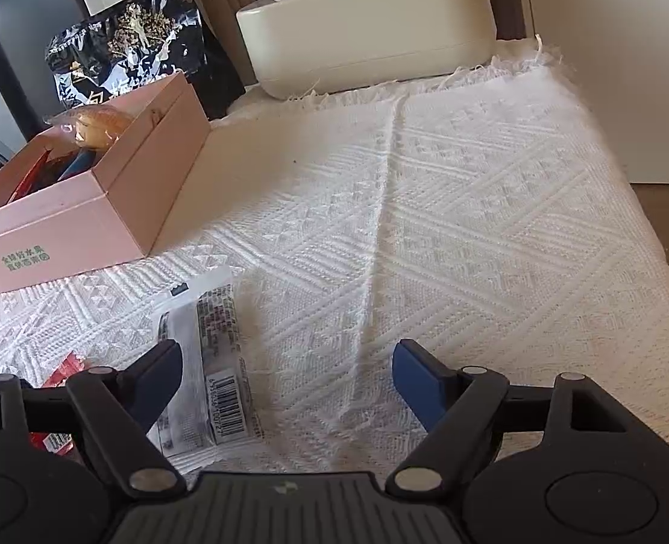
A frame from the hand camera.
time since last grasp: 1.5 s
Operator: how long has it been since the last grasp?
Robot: 1.5 seconds
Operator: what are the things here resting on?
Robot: they're on a white textured cloth with a woven geometric pattern and a frayed edge.
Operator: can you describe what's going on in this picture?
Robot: a black gripper reaches in from the bottom of the view with its jaws open and nothing held between them. near its left jaw are a clear and white packet with a barcode and a bit of red packaging. further back there's an open pink carton with packaged items inside, a shiny black patterned bag and a cream-coloured object.
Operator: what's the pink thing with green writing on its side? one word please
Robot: box
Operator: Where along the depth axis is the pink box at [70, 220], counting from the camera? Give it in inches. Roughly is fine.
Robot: 10 inches
